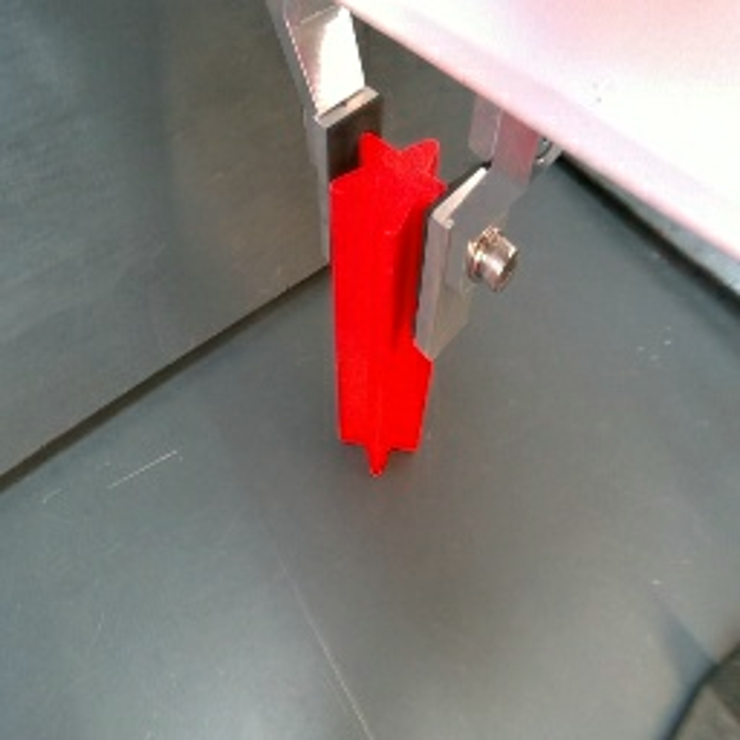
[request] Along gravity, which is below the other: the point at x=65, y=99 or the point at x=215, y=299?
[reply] The point at x=215, y=299.
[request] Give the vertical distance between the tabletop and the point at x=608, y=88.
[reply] About 5.7 inches.
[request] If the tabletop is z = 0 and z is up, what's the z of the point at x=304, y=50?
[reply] About 4.7 inches.
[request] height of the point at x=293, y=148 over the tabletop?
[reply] About 1.7 inches.
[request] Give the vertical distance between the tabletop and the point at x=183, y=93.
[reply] About 2.7 inches.
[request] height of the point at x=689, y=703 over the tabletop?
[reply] About 0.0 inches.
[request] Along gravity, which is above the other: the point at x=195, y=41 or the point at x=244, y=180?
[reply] The point at x=195, y=41.
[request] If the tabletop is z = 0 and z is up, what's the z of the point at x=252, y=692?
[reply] About 0.0 inches.
